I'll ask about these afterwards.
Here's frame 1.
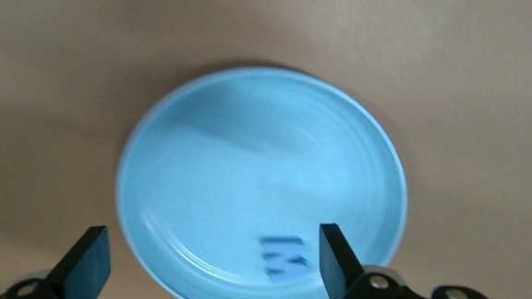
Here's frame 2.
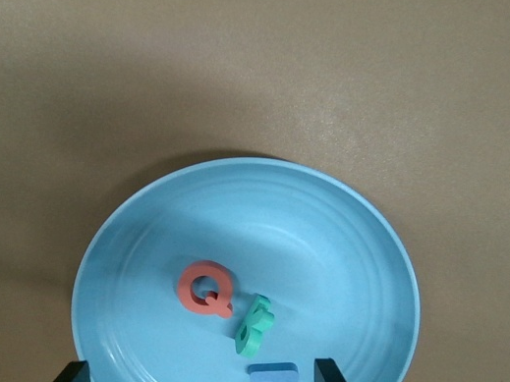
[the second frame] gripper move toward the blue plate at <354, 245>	84 mm to the right, then 43 mm up, then 58 mm forward
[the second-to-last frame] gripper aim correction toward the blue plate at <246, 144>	17 mm to the right, then 17 mm up
